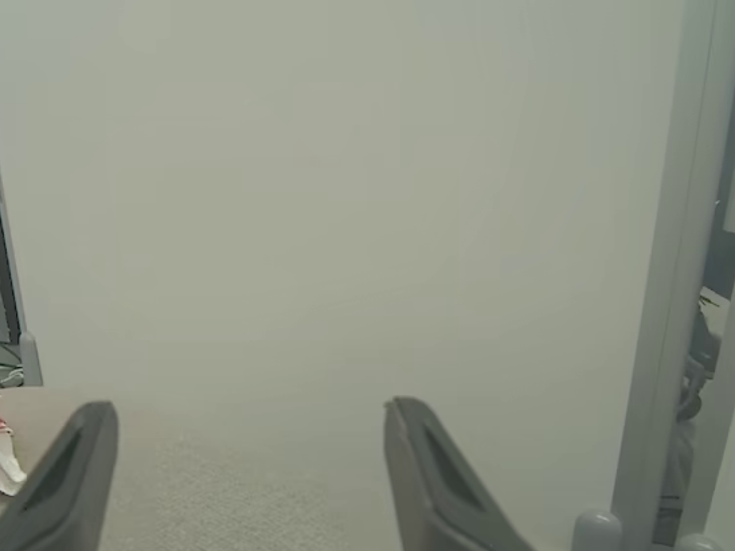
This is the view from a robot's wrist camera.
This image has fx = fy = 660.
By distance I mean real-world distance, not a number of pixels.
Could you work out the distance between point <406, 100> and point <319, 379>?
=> approximately 29.7 cm
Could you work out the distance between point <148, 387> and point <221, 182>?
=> approximately 32.8 cm
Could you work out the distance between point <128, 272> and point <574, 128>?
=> approximately 56.0 cm
